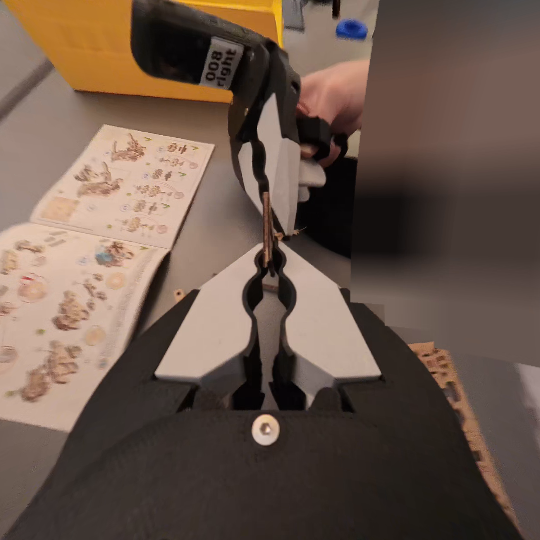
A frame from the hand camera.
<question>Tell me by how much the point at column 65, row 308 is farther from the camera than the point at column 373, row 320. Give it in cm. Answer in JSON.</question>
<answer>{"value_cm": 11.0}</answer>
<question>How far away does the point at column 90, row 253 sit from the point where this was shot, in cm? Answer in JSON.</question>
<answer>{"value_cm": 21.1}</answer>
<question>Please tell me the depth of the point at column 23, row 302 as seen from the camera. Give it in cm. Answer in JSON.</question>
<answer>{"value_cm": 19.1}</answer>
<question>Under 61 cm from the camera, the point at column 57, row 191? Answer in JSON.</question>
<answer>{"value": true}</answer>
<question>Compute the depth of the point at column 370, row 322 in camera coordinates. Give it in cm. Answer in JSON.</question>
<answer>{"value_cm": 8.0}</answer>
